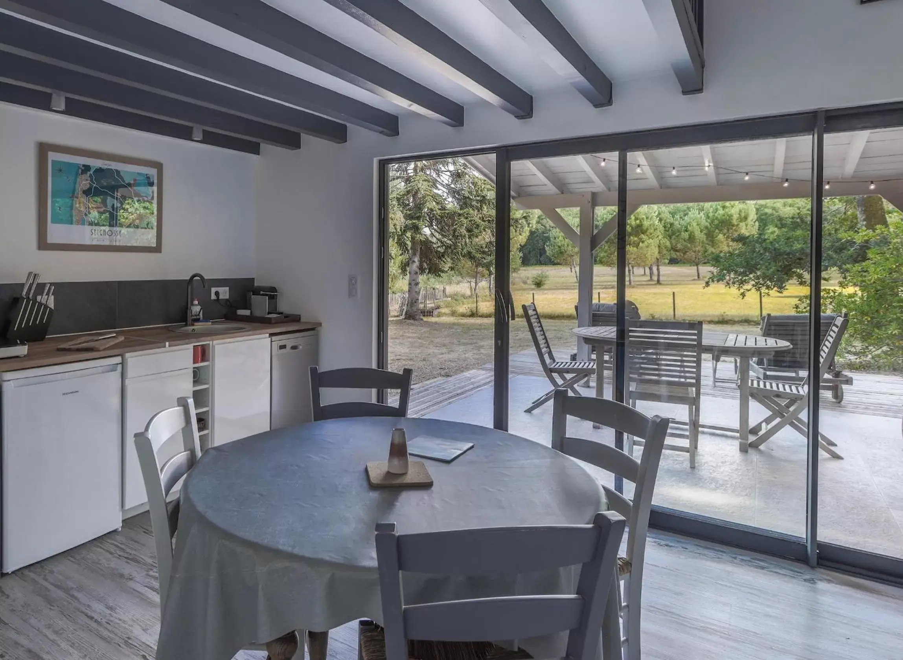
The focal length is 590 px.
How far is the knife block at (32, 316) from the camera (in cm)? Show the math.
Opposite edges: (32, 298), (24, 342)
Actual size ≈ 24.9 cm
Size in the image = √((32 − 24)² + (342 − 298)²) = 45 px
Distance from the camera = focal length × actual size / size in the image = 590 × 24.9 / 45 = 326.5 cm
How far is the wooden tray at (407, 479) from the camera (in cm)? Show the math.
Opposite edges: (366, 474), (429, 474)
Actual size ≈ 18.5 cm
Size in the image = 429 − 366 = 63 px
Distance from the camera = focal length × actual size / size in the image = 590 × 18.5 / 63 = 173.3 cm
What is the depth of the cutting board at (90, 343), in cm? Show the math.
Opposite edges: (56, 349), (123, 339)
Actual size ≈ 36.1 cm
Size in the image = √((123 − 56)² + (349 − 339)²) = 68 px
Distance from the camera = focal length × actual size / size in the image = 590 × 36.1 / 68 = 313.2 cm
